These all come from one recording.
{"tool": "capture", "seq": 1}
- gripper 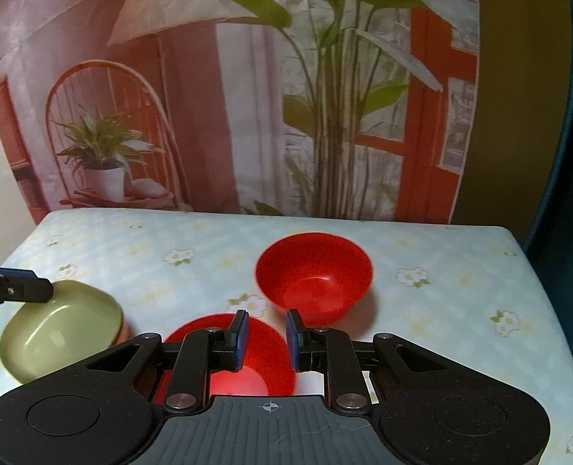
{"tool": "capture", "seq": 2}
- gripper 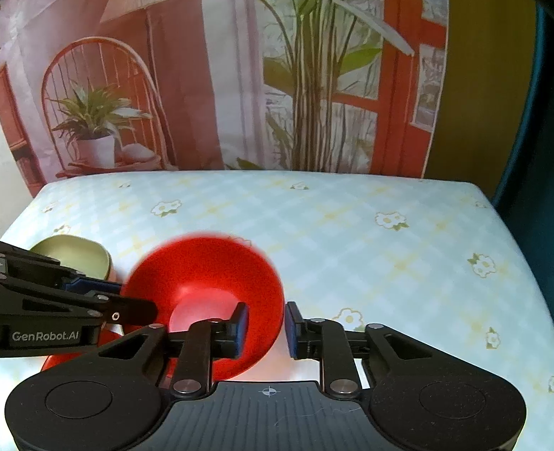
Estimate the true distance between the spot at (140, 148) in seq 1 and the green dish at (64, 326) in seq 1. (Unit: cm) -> About 38.0 cm.
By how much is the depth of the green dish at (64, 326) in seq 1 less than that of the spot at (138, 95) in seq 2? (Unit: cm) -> 18.0 cm.
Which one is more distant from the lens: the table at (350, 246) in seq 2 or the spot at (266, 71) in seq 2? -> The spot at (266, 71) in seq 2.
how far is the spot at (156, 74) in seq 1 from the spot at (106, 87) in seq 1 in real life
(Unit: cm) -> About 12.9 cm.
